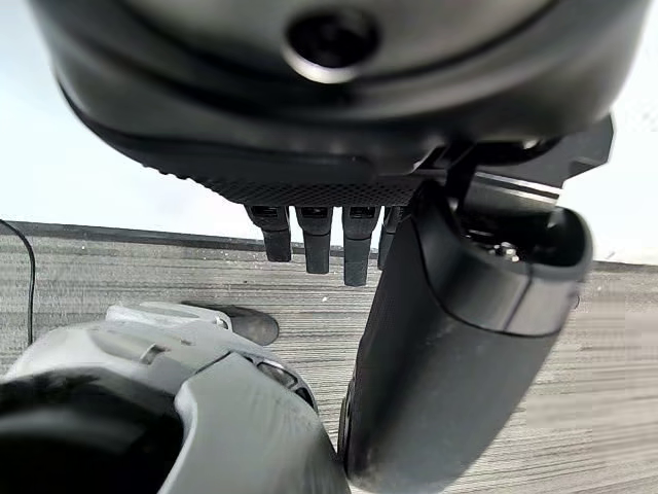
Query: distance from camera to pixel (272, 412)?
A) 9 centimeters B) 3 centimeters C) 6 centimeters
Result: A) 9 centimeters
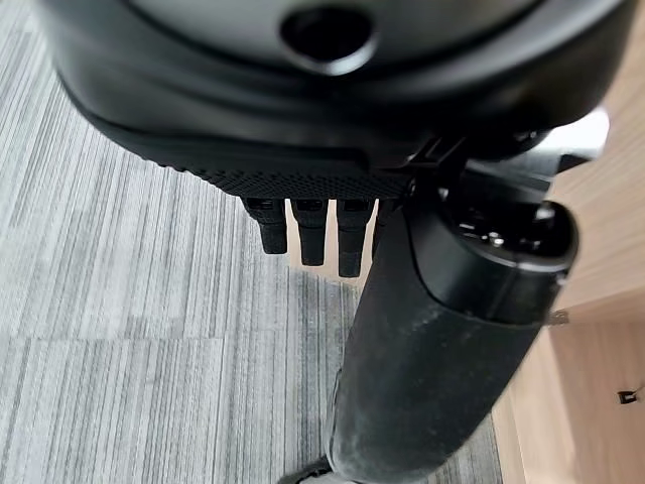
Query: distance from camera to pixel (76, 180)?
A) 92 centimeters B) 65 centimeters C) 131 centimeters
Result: B) 65 centimeters
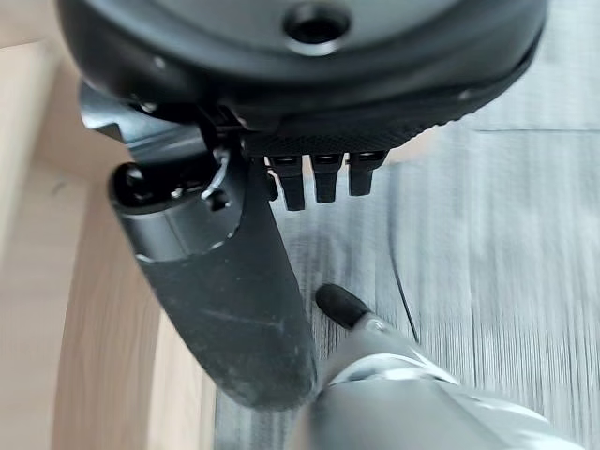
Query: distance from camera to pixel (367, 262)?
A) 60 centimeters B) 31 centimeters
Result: A) 60 centimeters
